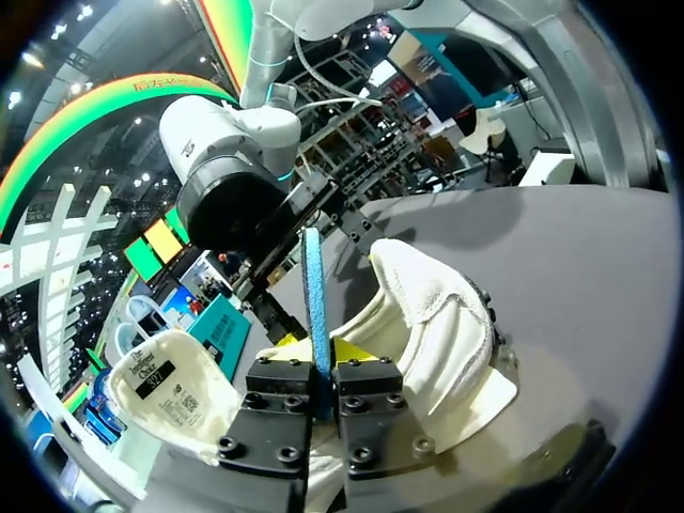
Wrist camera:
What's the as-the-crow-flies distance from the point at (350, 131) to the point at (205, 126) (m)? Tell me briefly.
Estimated: 2.36m.
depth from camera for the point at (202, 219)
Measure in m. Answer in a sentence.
It's about 0.13m away.
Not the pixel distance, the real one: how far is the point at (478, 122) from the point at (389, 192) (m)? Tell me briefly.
About 1.28m.
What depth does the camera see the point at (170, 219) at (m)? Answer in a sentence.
The camera is 4.79m from the point at (170, 219).
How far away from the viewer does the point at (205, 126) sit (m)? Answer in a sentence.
It's roughly 0.19m from the lens.
